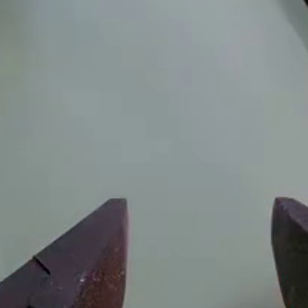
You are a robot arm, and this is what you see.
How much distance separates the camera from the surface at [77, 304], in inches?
Approx. 2.6 in

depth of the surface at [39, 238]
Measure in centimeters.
Approx. 27.0 cm

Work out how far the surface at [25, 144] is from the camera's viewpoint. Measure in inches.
Approx. 11.0 in

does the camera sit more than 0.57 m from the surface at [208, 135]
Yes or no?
No

